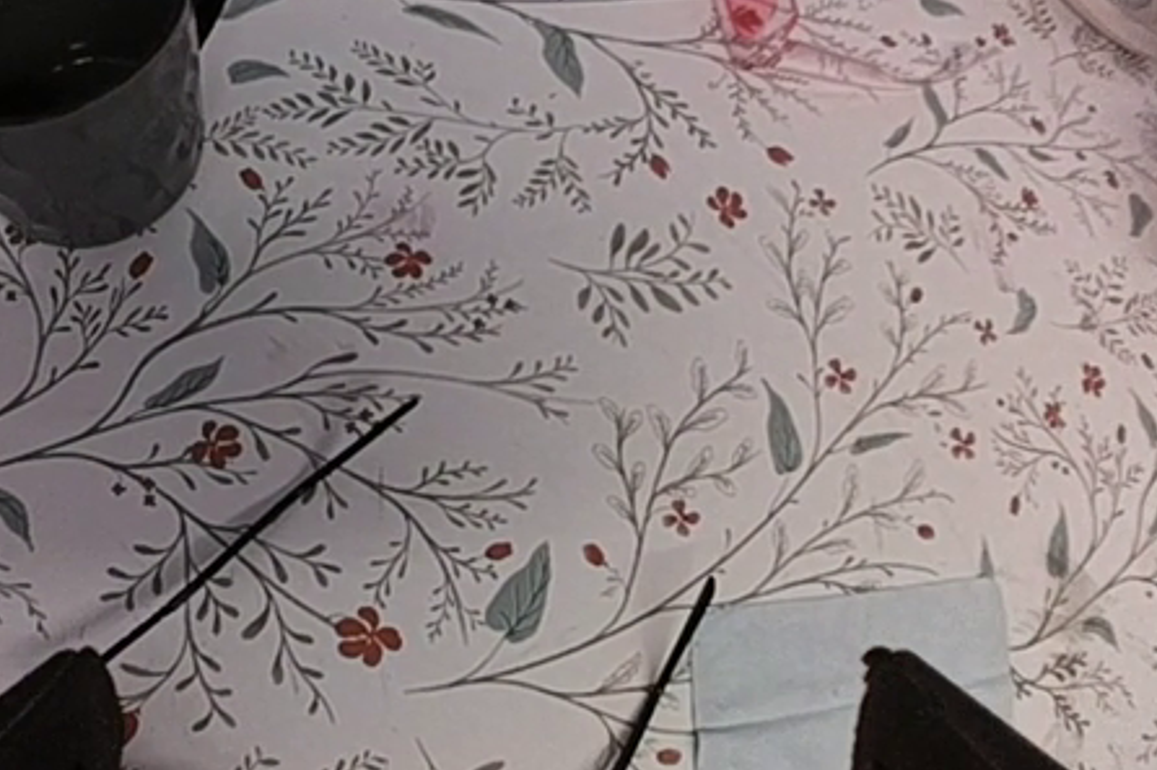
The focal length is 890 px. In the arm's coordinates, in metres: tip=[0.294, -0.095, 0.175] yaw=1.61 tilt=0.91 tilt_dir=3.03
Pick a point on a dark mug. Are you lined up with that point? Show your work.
Dark mug: pixel (58, 19)
Where the gripper would land, going straight down: (378, 680)
Gap right in the picture ≈ -0.125 m
Gap up in the picture ≈ 0.201 m
Picture right, in the arm's axes = (cos(yaw), sin(yaw)) = (cos(1.61), sin(1.61)) = (-0.039, 0.999)
Picture up, in the arm's axes = (-sin(yaw), cos(yaw)) = (-0.999, -0.039)
Move = gap right · picture right + gap up · picture up = -0.125 · (-0.039, 0.999) + 0.201 · (-0.999, -0.039) = (-0.196, -0.133) m
Target = tip + move = (0.294, -0.095) + (-0.196, -0.133) = (0.098, -0.228) m
Length of the move = √((-0.196)² + (-0.133)²) = 0.237 m
Lined up (within 0.02 m)? 0.237 ≥ 0.02, so no
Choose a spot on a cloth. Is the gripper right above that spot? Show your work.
Cloth: pixel (779, 667)
Where the gripper would land, going straight down: (378, 680)
Gap right in the picture ≈ 0.132 m
Gap up in the picture ≈ 0.000 m
Picture right, in the arm's axes = (cos(yaw), sin(yaw)) = (cos(1.61), sin(1.61)) = (-0.039, 0.999)
Picture up, in the arm's axes = (-sin(yaw), cos(yaw)) = (-0.999, -0.039)
Move = gap right · picture right + gap up · picture up = 0.132 · (-0.039, 0.999) + 0.000 · (-0.999, -0.039) = (-0.005, 0.132) m
Target = tip + move = (0.294, -0.095) + (-0.005, 0.132) = (0.289, 0.037) m
Length of the move = √((-0.005)² + 0.132²) = 0.132 m
Lined up (within 0.02 m)? 0.132 ≥ 0.02, so no
